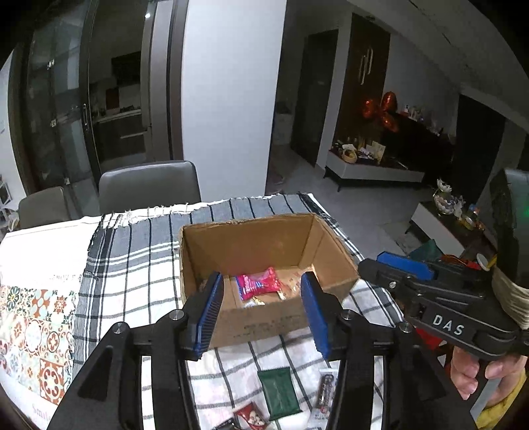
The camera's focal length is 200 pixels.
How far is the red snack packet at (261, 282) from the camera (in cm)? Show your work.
Real size ≈ 7.7 cm
Opposite edges: (238, 288), (277, 278)
Apparent size = √((277 - 238)² + (288 - 278)²) = 40 px
Distance = focal length · real size / apparent size = 200 · 7.7 / 40 = 38.5 cm
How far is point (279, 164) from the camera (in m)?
2.729
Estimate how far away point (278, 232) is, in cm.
35.3
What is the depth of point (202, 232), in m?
0.304
